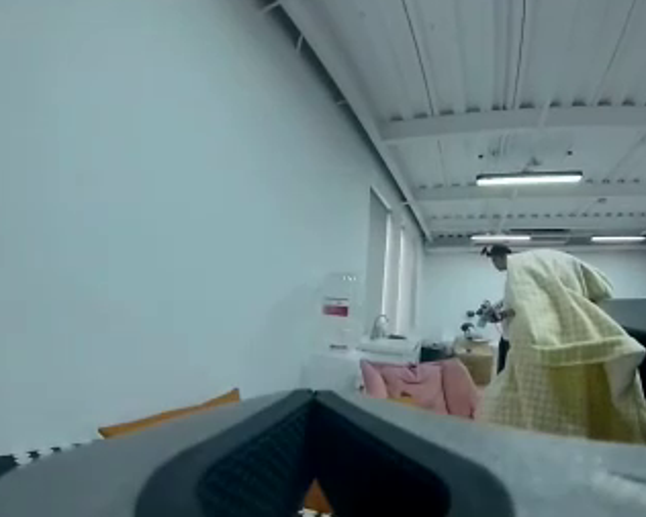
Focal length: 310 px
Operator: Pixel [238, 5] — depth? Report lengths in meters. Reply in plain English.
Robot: The estimated depth of pixel [238, 5] from the camera is 1.204 meters.
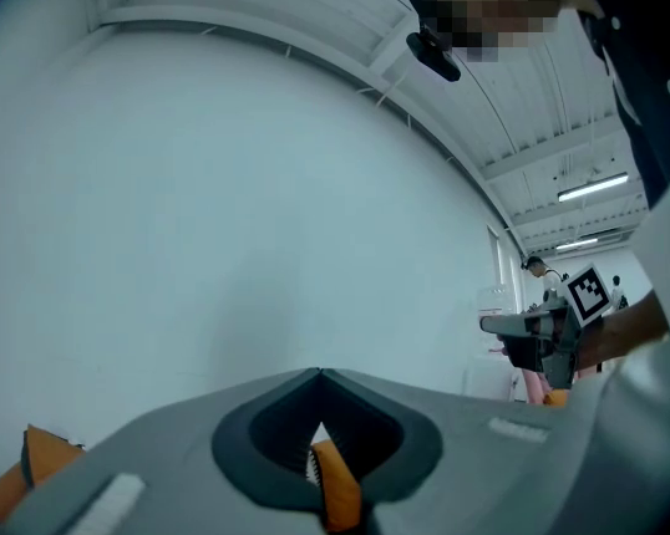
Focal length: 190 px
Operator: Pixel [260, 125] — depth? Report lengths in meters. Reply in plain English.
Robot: The estimated depth of pixel [260, 125] from the camera is 0.641 meters.
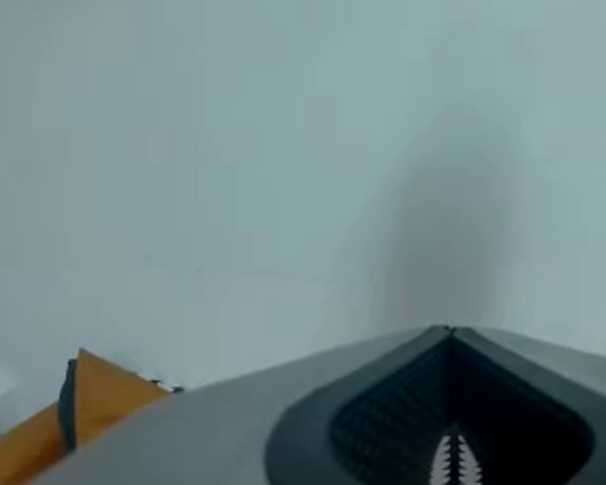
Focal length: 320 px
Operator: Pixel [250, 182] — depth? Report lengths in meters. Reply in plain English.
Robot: The estimated depth of pixel [250, 182] from the camera is 0.635 meters.
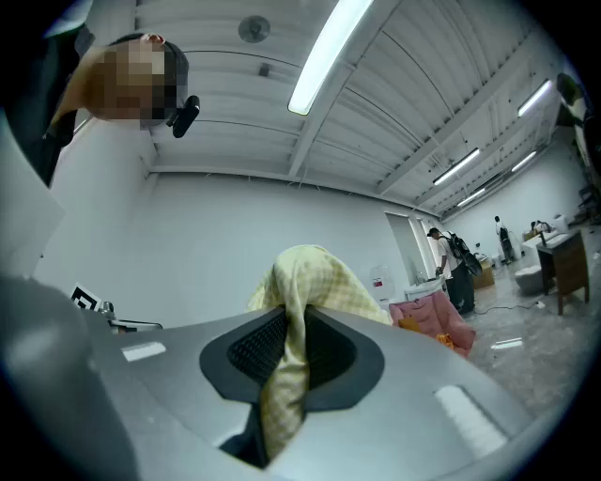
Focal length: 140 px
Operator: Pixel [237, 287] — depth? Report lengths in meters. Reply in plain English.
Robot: The estimated depth of pixel [237, 287] from the camera is 1.263 meters.
